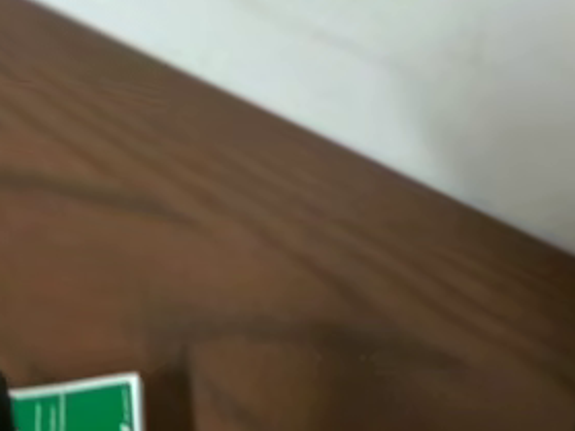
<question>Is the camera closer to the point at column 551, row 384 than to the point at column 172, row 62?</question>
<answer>yes</answer>
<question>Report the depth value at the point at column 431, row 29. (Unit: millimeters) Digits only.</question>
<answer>228</answer>
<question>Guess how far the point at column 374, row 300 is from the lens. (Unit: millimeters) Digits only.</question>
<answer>247</answer>
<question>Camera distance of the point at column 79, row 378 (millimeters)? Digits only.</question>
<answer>221</answer>
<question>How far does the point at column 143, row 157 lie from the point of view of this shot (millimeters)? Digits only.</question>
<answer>271</answer>
